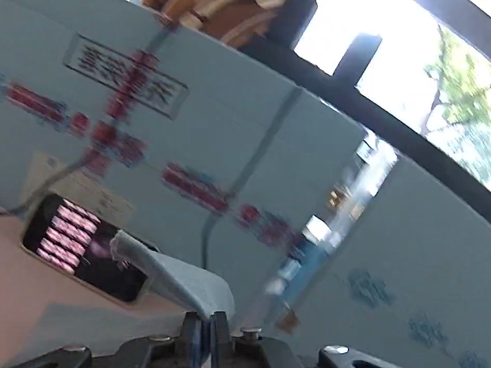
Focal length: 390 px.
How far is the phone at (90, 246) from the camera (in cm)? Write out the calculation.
Physical size ≈ 6.9 cm
Endpoints: (73, 277), (105, 221)
Size in the image = √((105 - 73)² + (277 - 221)²) = 64 px
Distance = focal length × physical size / size in the image = 390 × 6.9 / 64 = 42.0 cm
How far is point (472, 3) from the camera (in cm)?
204.1
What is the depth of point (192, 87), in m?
0.35
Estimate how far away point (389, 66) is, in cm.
255.0
